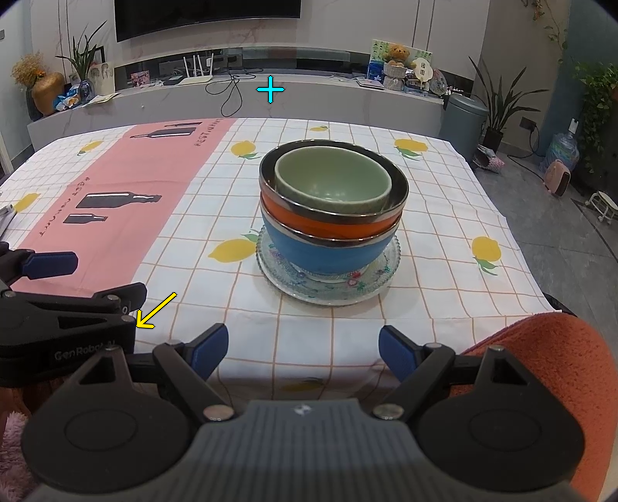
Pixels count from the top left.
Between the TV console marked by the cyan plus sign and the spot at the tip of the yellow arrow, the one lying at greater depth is the TV console marked by the cyan plus sign.
